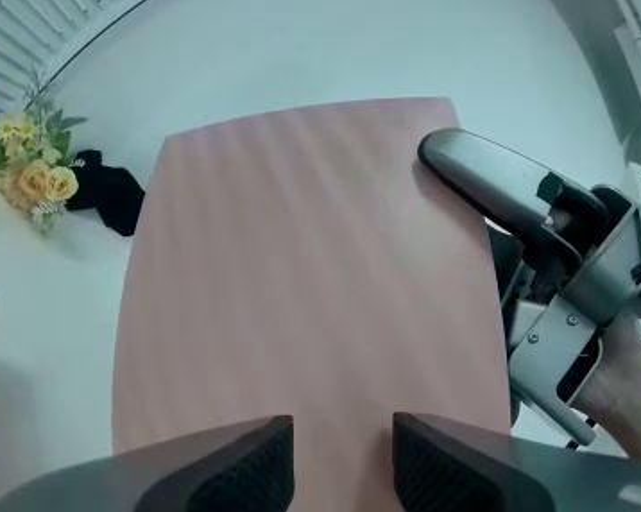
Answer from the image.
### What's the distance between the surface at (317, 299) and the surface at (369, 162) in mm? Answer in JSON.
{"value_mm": 81}

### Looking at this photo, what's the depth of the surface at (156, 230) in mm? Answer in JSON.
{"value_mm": 160}

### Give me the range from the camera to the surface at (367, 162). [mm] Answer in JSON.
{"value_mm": 145}

